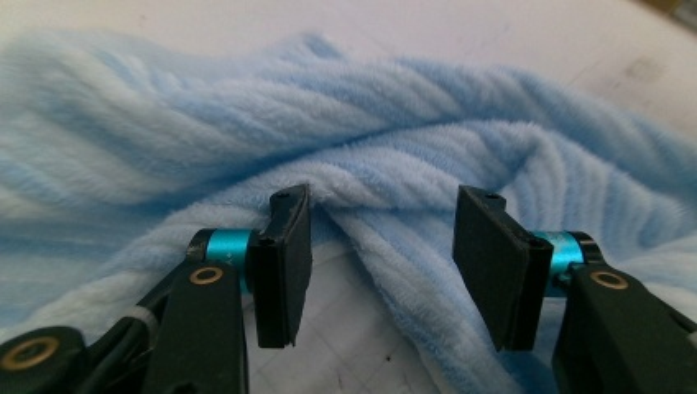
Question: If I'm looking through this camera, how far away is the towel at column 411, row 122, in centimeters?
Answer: Approx. 18.0 centimeters

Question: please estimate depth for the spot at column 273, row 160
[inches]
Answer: Approx. 6.2 inches

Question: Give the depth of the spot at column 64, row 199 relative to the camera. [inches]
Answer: Approx. 4.7 inches

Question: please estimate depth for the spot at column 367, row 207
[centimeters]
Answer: Approx. 16.1 centimeters

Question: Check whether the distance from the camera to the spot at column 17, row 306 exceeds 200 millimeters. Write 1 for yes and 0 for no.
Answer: 0

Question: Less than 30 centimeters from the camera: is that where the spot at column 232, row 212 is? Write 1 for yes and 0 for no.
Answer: 1

